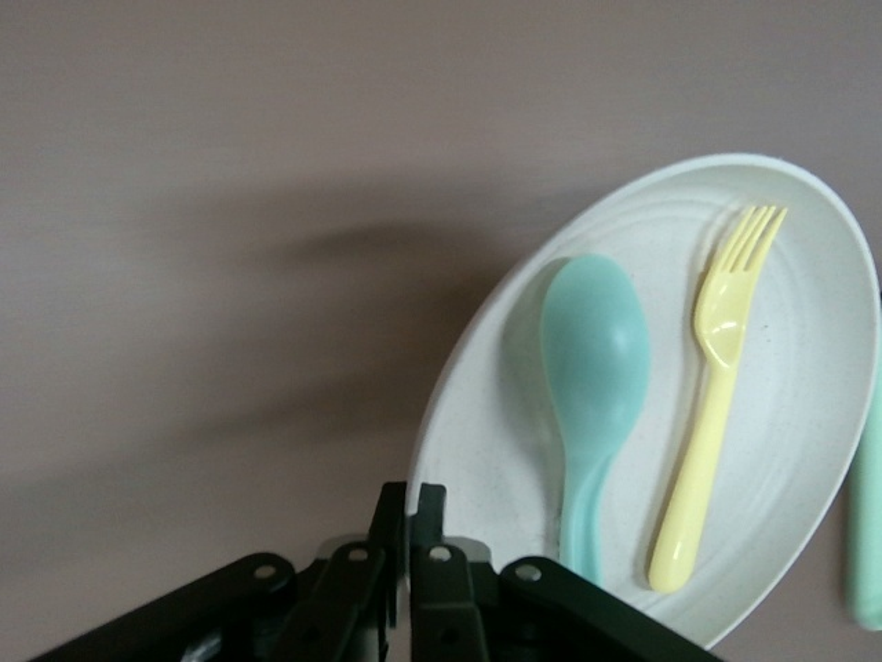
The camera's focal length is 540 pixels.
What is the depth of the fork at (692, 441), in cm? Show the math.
Real span: about 14.8 cm
Opposite edges: (654, 589), (754, 205)
Span in pixels = sqrt((754 - 654)^2 + (589 - 205)^2) = 397 px
Distance from the camera = focal length * real span / span in pixels = 540 * 14.8 / 397 = 20.1 cm
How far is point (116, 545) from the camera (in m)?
0.211
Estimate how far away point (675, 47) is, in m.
0.268
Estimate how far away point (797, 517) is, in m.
0.220
